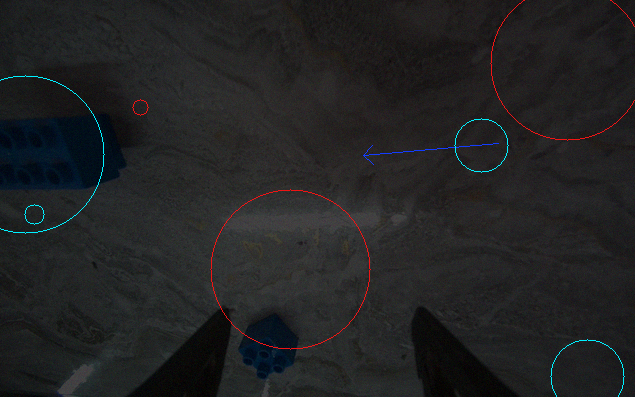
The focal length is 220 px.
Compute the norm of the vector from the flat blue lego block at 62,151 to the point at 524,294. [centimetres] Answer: 27.0 cm.
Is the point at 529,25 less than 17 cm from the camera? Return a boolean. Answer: True
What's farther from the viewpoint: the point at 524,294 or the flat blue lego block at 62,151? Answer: The point at 524,294.
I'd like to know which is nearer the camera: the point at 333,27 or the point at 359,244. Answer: The point at 333,27.
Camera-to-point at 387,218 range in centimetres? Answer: 13.9 cm.
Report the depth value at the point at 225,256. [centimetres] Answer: 16.4 cm.
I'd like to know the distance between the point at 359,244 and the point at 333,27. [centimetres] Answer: 11.5 cm.
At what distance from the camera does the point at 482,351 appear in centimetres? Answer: 16.8 cm.
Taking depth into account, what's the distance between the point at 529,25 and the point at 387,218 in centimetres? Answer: 10.6 cm.
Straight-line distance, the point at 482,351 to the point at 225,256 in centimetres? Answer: 20.4 cm.
